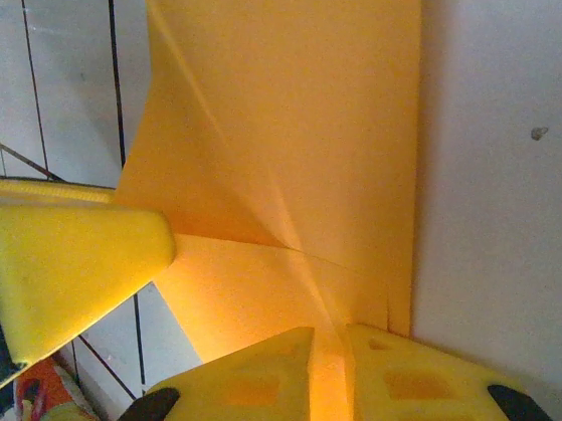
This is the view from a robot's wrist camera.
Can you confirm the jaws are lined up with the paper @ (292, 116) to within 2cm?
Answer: No
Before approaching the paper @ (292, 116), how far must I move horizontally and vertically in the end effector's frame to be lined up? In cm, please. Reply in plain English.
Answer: The in-plane displacement from the gripper axis to the paper @ (292, 116) amounts to 0.9cm to the left and 4.9cm up.
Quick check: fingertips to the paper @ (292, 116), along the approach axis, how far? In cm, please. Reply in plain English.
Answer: Ignoring sideways offset, the paper @ (292, 116) is ahead of the fingertips along the gripper's axis by 2.3cm.
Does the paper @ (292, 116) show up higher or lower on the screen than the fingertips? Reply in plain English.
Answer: The paper @ (292, 116) is higher in the shot.
